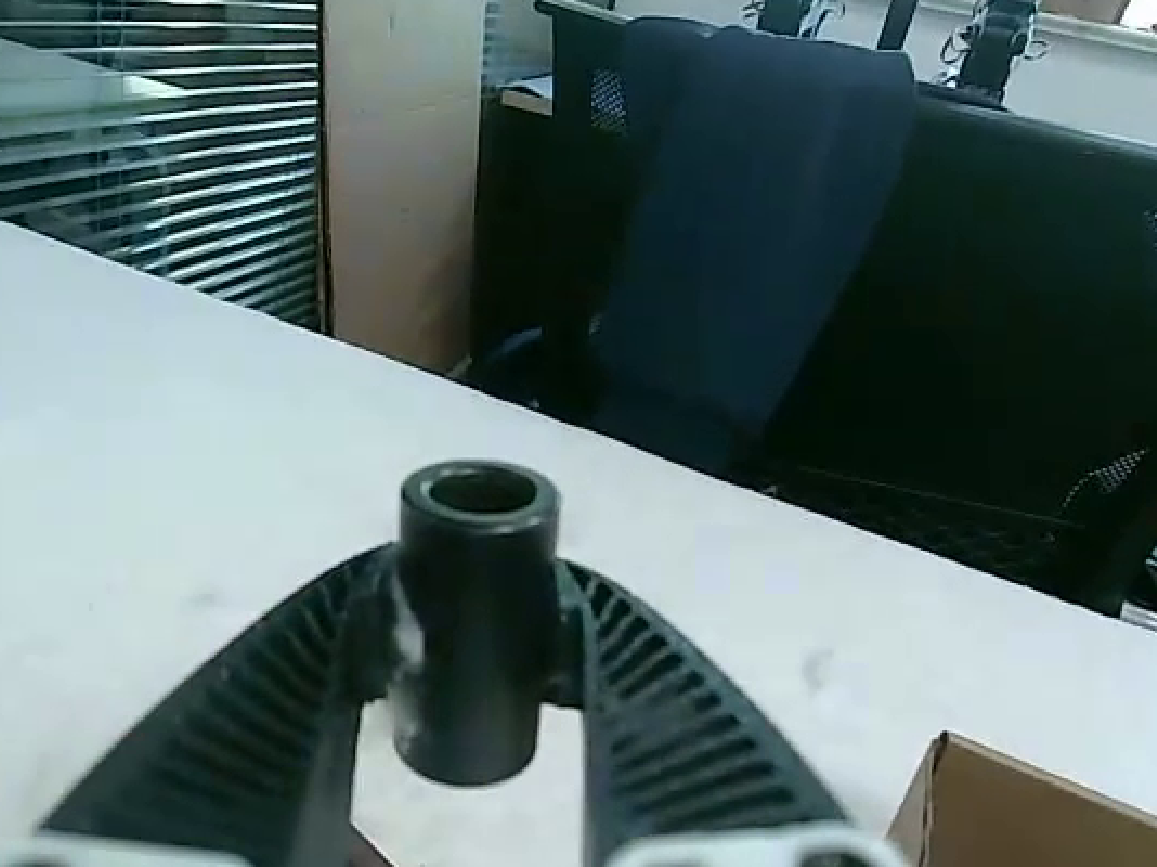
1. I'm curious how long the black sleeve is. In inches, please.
1.7 inches
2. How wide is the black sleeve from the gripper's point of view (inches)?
0.8 inches
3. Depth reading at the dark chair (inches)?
22.8 inches
